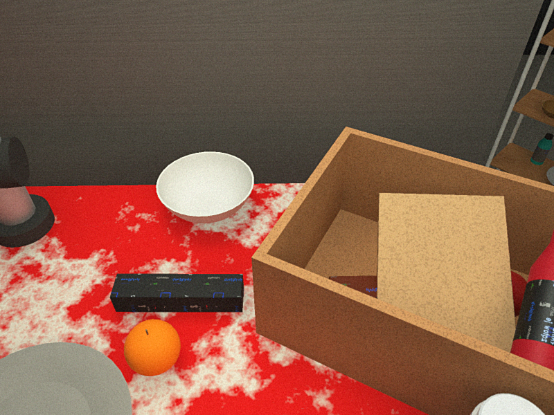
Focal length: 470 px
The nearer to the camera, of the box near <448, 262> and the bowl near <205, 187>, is the box.
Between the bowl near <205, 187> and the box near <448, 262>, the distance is 46.5 centimeters.
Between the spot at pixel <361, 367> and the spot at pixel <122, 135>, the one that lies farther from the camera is the spot at pixel <122, 135>.
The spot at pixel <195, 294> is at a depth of 67.4 centimeters.
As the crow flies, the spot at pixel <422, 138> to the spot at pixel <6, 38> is 86.8 centimeters.
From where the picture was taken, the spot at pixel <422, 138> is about 106.2 centimeters away.
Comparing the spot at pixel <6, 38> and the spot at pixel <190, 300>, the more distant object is the spot at pixel <6, 38>.
